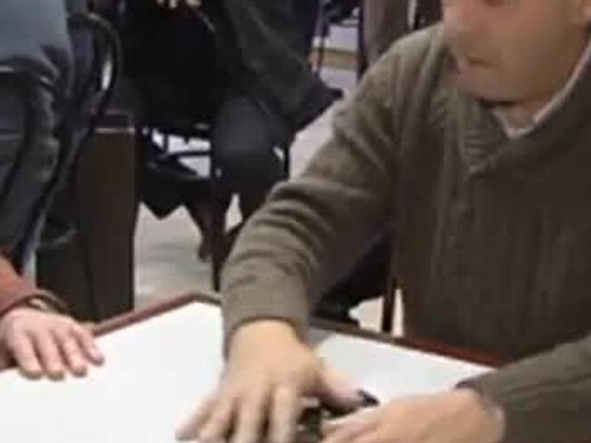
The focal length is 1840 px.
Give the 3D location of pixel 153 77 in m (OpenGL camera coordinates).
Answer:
(-0.36, 0.36, -4.67)

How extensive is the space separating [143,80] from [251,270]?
8.85 feet

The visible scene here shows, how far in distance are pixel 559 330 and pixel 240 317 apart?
37 cm

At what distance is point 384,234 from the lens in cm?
222

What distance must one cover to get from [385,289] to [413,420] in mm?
1365

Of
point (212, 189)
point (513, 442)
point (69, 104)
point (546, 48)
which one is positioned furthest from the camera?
point (212, 189)

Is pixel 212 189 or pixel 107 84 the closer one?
pixel 107 84

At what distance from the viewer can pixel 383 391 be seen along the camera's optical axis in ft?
6.12

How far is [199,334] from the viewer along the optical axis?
206cm

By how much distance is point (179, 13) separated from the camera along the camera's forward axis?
182 inches

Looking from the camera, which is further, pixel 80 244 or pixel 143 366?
pixel 80 244

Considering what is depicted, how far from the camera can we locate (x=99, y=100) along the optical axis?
362cm

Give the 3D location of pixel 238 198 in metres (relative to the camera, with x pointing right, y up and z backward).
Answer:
(-0.14, 0.06, -4.55)

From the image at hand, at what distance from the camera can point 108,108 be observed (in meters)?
4.13

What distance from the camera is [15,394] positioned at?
1856 millimetres

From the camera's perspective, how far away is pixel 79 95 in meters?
3.77

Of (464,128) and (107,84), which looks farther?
(107,84)

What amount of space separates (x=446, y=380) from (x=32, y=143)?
1502mm

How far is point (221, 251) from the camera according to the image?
464cm

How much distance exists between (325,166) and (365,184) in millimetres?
53

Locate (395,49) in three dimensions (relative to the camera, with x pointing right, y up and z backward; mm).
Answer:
(121, 208, -2225)

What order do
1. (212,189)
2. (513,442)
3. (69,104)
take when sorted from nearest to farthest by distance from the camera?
1. (513,442)
2. (69,104)
3. (212,189)

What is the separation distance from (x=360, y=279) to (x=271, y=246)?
1.16 meters
